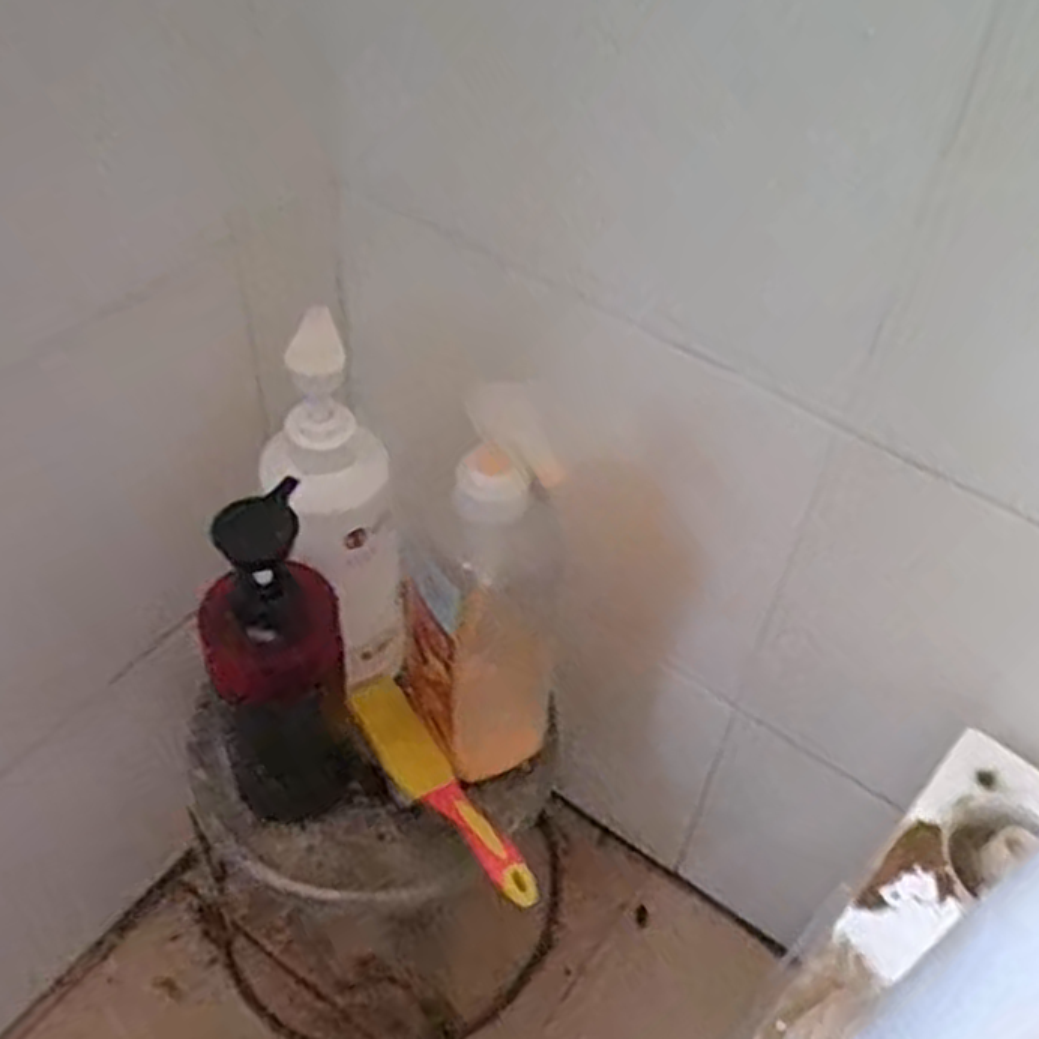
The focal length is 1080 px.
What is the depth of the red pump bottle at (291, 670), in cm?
56.5
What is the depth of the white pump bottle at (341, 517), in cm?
58.7
